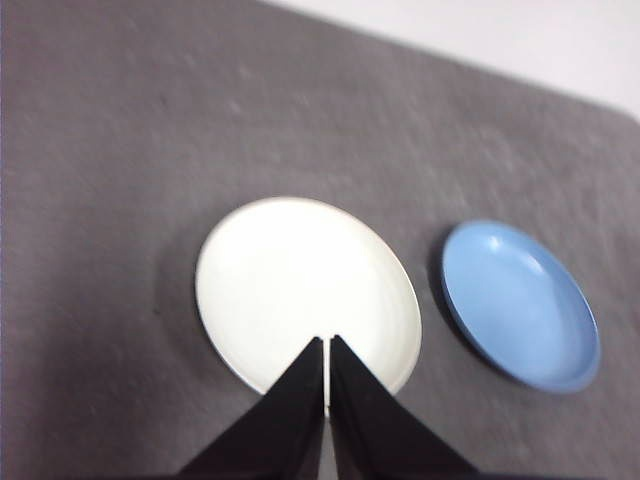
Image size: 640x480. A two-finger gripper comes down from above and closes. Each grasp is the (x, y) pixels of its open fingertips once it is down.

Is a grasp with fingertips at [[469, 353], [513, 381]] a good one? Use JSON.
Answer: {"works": false, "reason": "too_narrow"}

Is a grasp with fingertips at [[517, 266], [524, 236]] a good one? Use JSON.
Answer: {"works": true}

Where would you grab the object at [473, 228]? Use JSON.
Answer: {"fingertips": [[447, 348], [491, 331]]}

